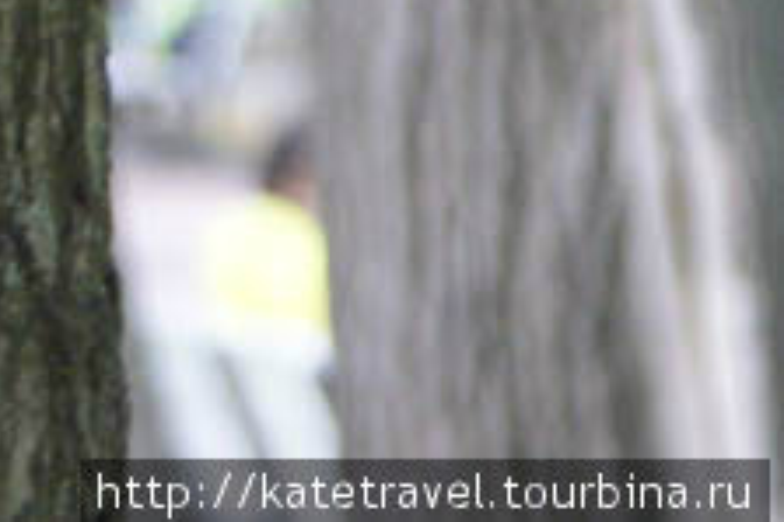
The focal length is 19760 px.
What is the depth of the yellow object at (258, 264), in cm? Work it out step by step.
Edge pixels: (266, 194), (266, 326)
True span ≈ 6.6 cm
Span in pixels = 326 − 194 = 132 px
Depth = focal length × true span ÷ span in pixels = 19760 × 6.6 ÷ 132 = 988.0 cm
